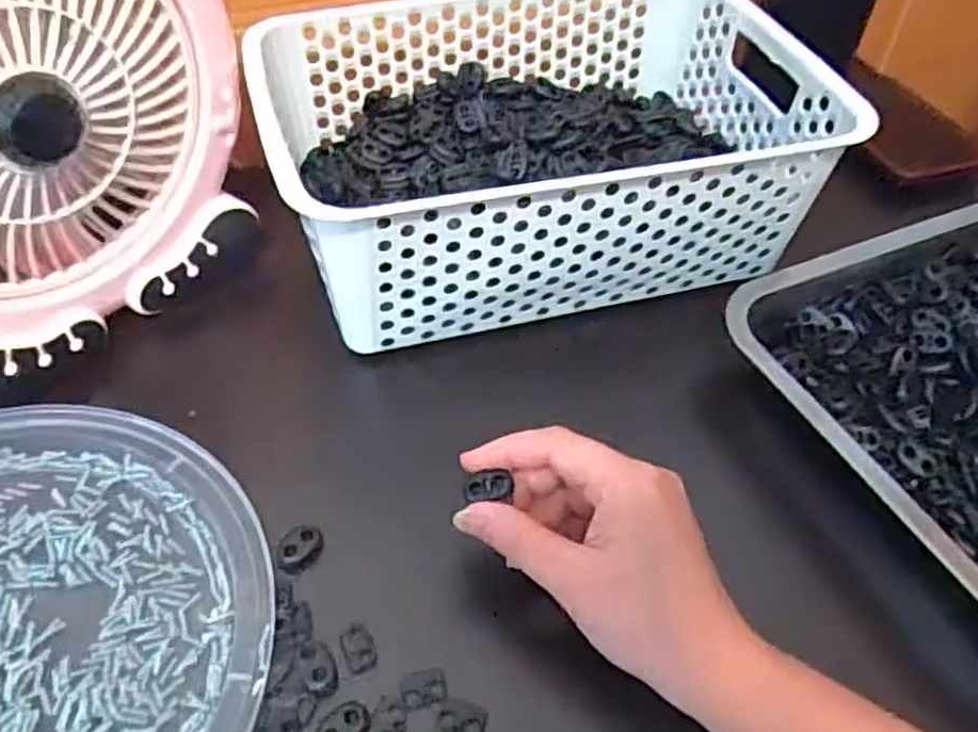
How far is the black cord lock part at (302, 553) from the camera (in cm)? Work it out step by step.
Edges: (299, 526), (299, 574)
Real span: about 2.2 cm
Apparent span = 574 - 526 = 48 px
Focal length: about 800 px
Distance = focal length * real span / apparent span = 800 * 2.2 / 48 = 36.7 cm
